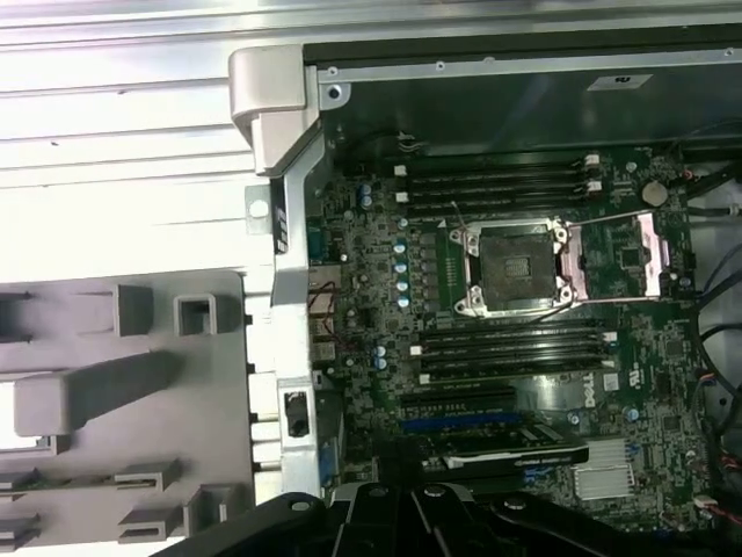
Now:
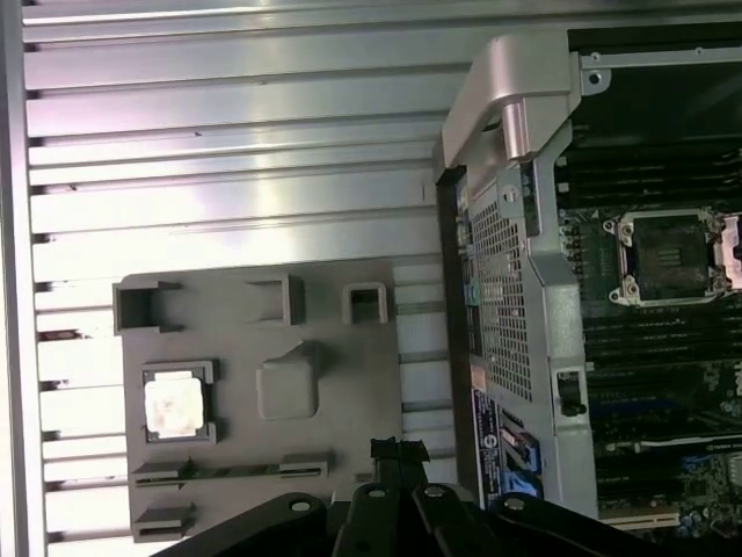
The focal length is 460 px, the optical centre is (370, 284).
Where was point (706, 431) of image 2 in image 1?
[517, 446]
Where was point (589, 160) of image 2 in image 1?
[436, 169]
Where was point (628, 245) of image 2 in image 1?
[475, 255]
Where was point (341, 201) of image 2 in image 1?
[191, 211]
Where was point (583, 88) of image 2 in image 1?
[322, 103]
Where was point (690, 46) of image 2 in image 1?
[433, 60]
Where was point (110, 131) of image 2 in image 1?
out of view
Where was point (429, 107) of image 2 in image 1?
hidden
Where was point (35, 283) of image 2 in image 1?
out of view
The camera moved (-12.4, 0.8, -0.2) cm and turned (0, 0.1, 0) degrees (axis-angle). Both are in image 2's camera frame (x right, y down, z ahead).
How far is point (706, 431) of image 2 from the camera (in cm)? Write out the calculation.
Match in image 1: (517, 446)
Lens distortion: small
With the camera's turn undone = (517, 446) rotated by (0, -0.1, 0) degrees = (516, 446)
Disparity in x = 516 - 706 = -190 px
Pixels from centre = 516 - 370 = 146 px
Depth = (focal length * move right - pixels from centre * move ahead) / disparity = (460 * (-12.4) - 146 * (-0.2)) / (-190) = (-5704 - (-29.2)) / (-190) = -5674.8 / (-190) = 29.9 cm
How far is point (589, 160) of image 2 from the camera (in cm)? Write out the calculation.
Match in image 1: (436, 169)
Lens distortion: small
With the camera's turn undone = (436, 169) rotated by (0, -0.1, 0) degrees = (435, 169)
Disparity in x = 435 - 589 = -154 px
Pixels from centre = 435 - 370 = 65 px
Depth = (focal length * move right - pixels from centre * move ahead) / disparity = (460 * (-12.4) - 65 * (-0.2)) / (-154) = (-5704 - (-13)) / (-154) = -5691 / (-154) = 37.0 cm
